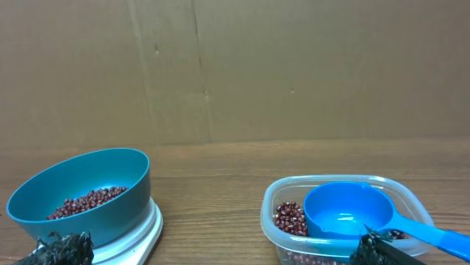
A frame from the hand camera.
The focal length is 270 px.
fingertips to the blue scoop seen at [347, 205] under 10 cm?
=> No.
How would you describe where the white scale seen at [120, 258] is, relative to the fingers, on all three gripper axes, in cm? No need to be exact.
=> 13 cm left, 18 cm down and 16 cm forward to get there.
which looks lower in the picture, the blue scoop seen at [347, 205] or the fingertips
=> In the picture, the fingertips appear lower than the blue scoop seen at [347, 205].
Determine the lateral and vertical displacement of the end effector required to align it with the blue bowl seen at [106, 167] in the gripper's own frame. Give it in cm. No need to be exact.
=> Aligning the claw with the blue bowl seen at [106, 167] in the gripper's own frame takes 19 cm left and 13 cm down.
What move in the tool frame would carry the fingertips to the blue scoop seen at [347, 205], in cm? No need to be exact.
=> The hand-frame displacement from the fingertips to the blue scoop seen at [347, 205] is 14 cm right, 12 cm down and 19 cm forward.
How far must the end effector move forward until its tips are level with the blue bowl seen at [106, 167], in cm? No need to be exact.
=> The blue bowl seen at [106, 167]: 30 cm.
